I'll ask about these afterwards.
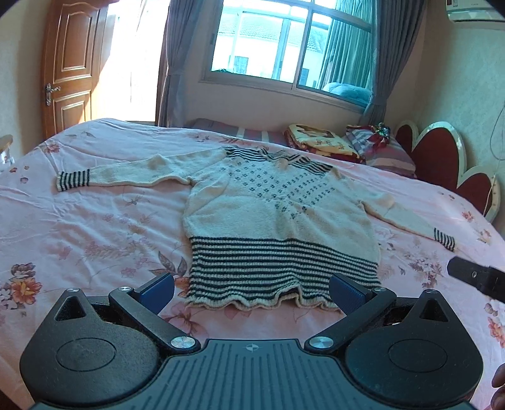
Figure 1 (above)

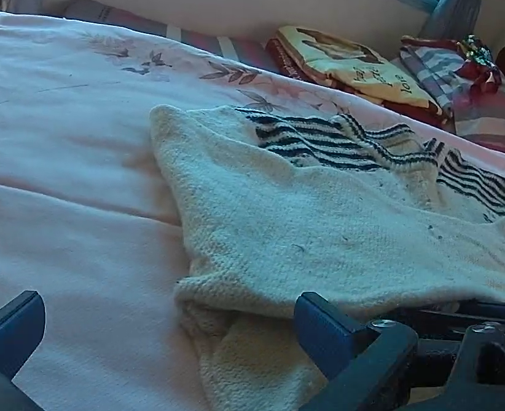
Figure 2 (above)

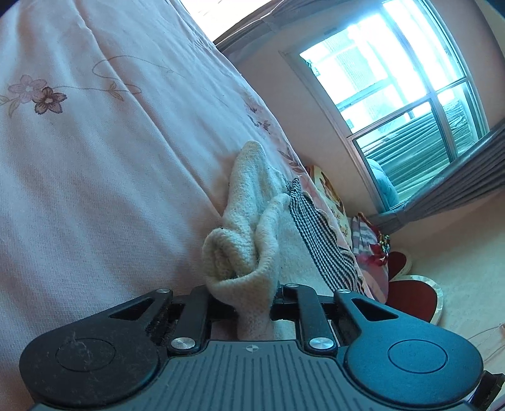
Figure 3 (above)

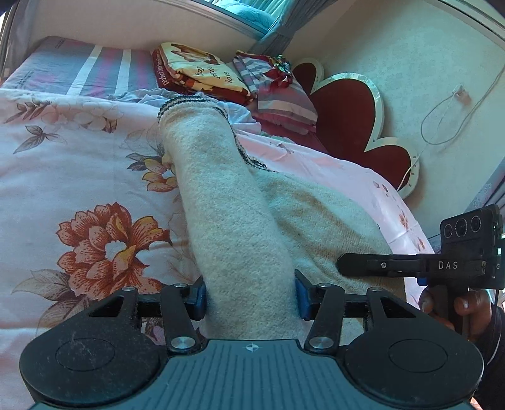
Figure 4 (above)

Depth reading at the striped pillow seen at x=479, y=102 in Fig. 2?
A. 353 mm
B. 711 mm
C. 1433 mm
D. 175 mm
C.
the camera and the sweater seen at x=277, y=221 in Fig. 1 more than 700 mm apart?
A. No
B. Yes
A.
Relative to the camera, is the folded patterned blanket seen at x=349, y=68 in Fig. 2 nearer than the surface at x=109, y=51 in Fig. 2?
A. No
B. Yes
A.
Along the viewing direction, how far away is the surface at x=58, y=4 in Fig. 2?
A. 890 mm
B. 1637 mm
B.
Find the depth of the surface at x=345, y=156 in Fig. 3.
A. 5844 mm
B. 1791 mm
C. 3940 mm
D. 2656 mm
B.
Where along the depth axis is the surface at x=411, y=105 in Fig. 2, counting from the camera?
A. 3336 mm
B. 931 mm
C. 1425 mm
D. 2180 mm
C.
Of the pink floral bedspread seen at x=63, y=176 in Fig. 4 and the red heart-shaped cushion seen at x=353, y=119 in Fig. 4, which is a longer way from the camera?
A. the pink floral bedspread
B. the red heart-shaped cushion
B.
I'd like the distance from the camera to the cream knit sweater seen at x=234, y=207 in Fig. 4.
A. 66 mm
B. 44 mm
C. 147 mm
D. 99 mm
C.
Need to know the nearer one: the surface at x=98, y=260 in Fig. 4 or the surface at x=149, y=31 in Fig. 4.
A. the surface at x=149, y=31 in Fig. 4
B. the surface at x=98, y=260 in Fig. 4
B.
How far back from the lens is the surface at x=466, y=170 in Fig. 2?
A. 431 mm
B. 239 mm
A.
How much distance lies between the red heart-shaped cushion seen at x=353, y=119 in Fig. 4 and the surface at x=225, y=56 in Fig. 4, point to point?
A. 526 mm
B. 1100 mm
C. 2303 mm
B.
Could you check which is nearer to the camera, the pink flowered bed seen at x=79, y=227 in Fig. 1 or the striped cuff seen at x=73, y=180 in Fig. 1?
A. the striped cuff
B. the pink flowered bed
B.
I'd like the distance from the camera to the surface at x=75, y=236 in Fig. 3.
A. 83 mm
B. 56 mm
A.
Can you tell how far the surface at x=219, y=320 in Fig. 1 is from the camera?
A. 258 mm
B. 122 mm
A.
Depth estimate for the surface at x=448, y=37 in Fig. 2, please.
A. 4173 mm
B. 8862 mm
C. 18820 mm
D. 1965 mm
D.
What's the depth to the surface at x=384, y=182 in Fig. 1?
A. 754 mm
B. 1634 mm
A.
